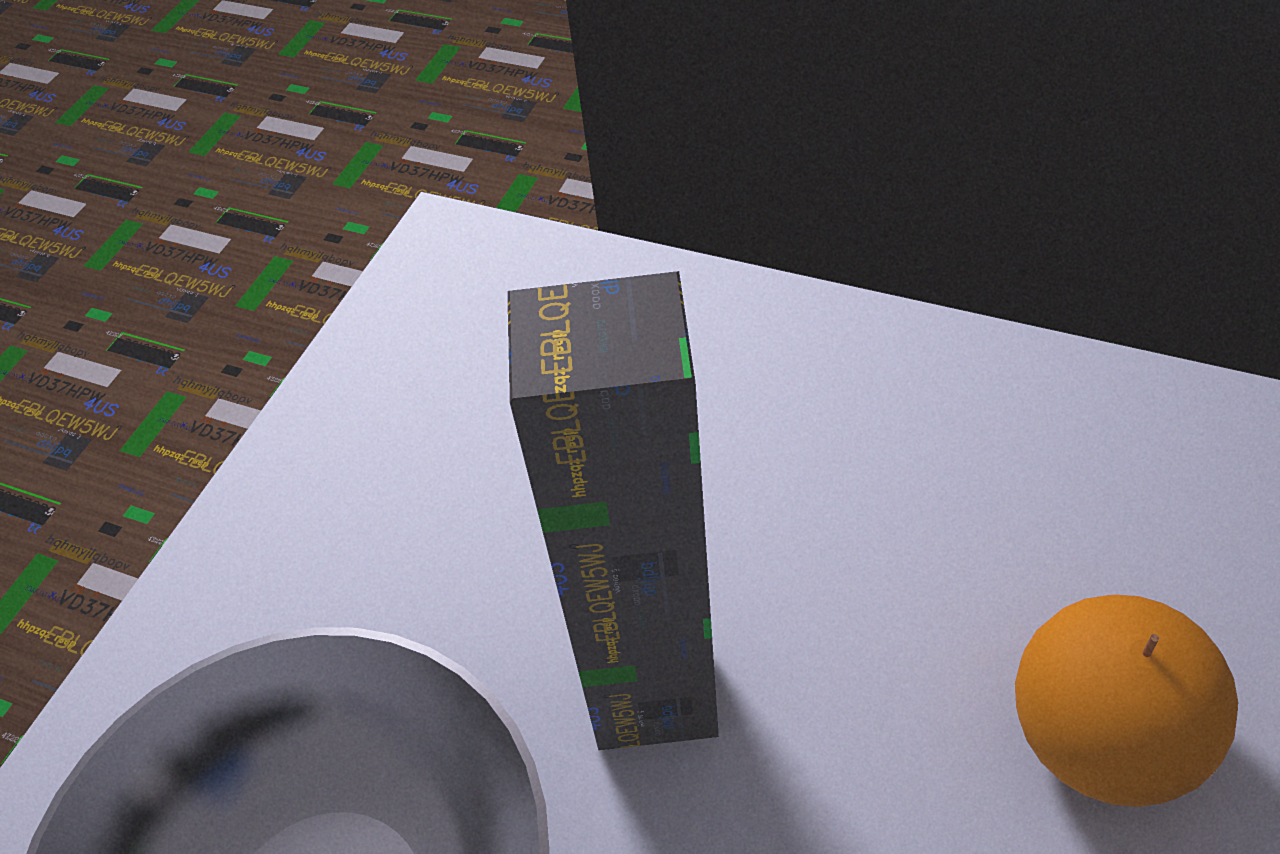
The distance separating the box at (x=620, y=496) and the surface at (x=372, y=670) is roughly 15 cm.
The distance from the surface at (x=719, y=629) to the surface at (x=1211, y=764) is 17 cm.
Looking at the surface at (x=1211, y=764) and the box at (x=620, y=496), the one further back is the surface at (x=1211, y=764).
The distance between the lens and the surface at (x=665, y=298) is 30 cm.
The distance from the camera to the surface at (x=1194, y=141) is 68 cm.
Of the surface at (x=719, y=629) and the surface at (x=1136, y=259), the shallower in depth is the surface at (x=719, y=629).
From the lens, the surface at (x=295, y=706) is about 43 cm away.
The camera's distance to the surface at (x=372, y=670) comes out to 43 cm.
